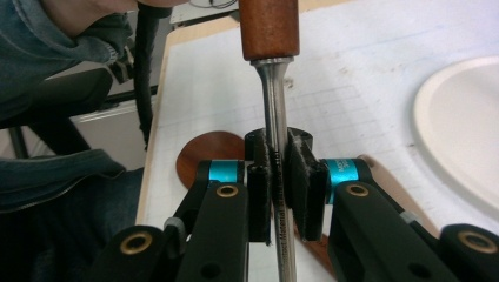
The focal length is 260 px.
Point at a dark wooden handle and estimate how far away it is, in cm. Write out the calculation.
Pixel: (268, 15)
Edge pixels: (241, 30), (298, 27)
Size in pixels = √((298 - 241)² + (30 - 27)²) = 57 px
Actual size ≈ 2.0 cm
Depth = focal length · actual size / size in pixels = 260 · 2.0 / 57 = 9.1 cm
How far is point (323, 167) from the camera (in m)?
0.076
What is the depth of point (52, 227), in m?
0.308
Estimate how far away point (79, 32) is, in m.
0.227
